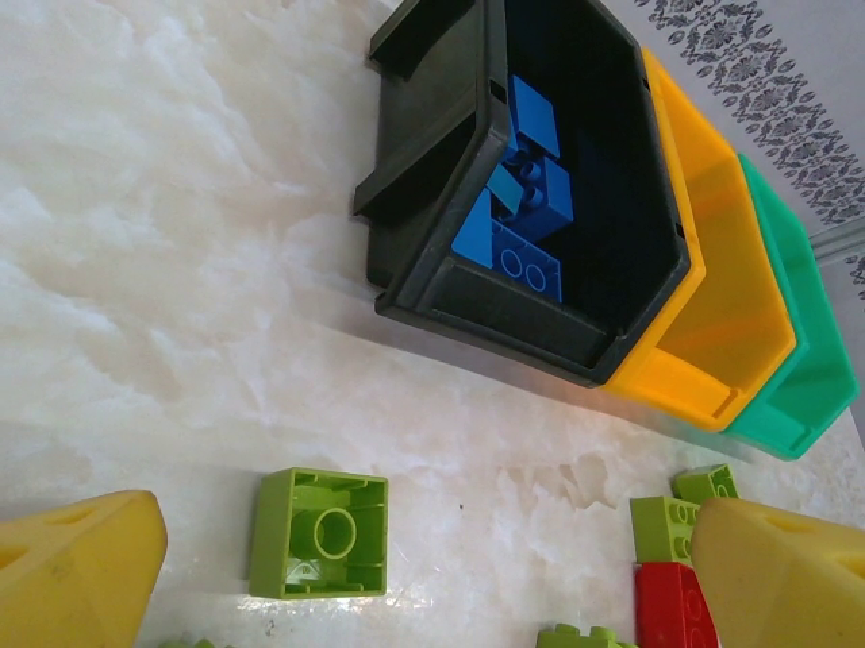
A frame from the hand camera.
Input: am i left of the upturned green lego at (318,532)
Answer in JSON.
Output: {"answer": false}
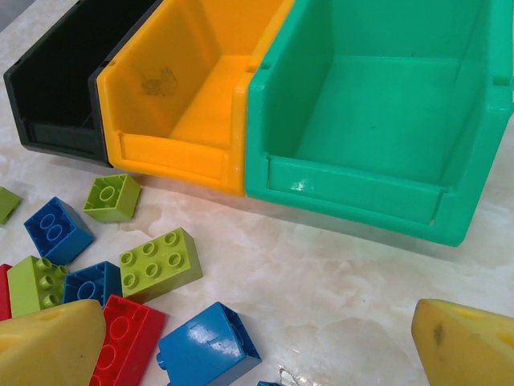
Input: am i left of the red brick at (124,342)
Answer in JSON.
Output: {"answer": false}
